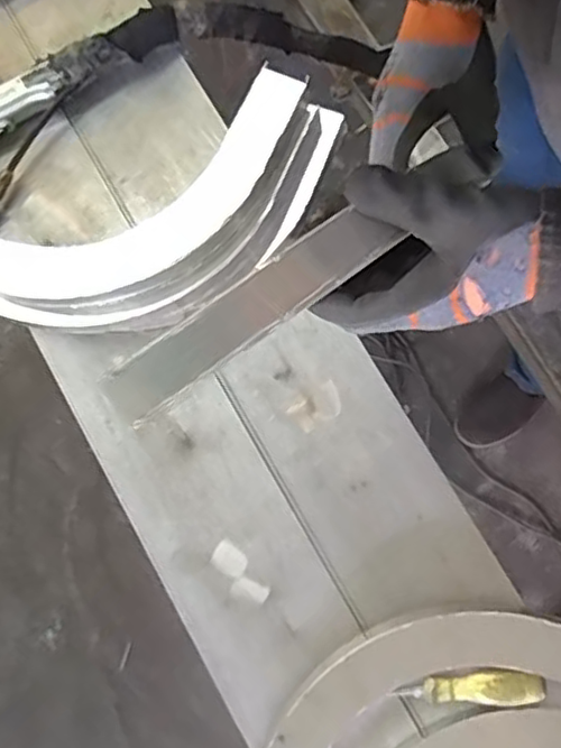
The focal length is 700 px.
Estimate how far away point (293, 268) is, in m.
0.358
